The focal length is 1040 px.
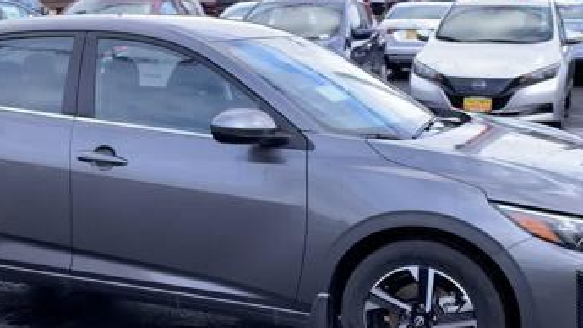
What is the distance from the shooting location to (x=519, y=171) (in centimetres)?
446

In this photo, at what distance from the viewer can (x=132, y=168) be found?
188 inches

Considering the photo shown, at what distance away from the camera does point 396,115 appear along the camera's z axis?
5.17 metres

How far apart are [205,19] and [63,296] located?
178cm

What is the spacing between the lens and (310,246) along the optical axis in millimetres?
4491

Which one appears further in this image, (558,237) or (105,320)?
(105,320)

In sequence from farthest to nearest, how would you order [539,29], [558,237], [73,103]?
[539,29], [73,103], [558,237]

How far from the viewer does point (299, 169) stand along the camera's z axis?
4.52m

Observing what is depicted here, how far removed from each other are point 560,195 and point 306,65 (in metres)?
1.54

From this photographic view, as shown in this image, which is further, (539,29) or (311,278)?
(539,29)

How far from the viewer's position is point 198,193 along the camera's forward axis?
4.64 meters

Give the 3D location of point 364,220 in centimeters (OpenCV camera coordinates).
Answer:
(31, 24, 440)

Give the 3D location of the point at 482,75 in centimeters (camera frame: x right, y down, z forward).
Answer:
(202, -94, 1122)

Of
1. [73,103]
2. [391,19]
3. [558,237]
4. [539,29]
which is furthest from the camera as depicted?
[391,19]

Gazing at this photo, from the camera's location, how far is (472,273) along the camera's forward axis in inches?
169

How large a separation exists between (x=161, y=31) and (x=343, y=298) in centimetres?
156

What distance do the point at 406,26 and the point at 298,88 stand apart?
1383 cm

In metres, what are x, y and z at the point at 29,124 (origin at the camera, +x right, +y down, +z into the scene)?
(-1.28, -0.20, 5.05)

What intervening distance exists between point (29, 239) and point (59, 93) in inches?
28.8

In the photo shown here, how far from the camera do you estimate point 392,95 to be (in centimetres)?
554

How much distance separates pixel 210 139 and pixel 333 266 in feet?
2.67

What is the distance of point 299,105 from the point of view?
473 centimetres
